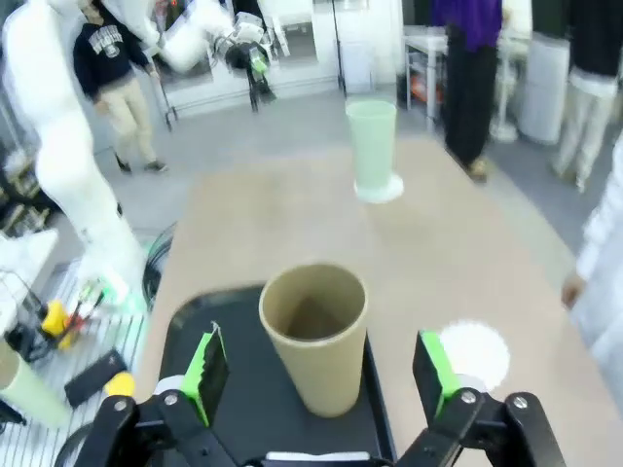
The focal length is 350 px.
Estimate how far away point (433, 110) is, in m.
2.71
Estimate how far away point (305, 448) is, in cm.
32.3
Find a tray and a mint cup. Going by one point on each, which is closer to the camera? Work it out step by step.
Tray: at (263, 417), depth ≈ 35.5 cm
Mint cup: at (371, 117), depth ≈ 54.4 cm
Depths: 35.5 < 54.4
Answer: tray
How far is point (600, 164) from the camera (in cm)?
217.9
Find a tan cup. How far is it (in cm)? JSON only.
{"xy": [312, 305], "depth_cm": 34.2}
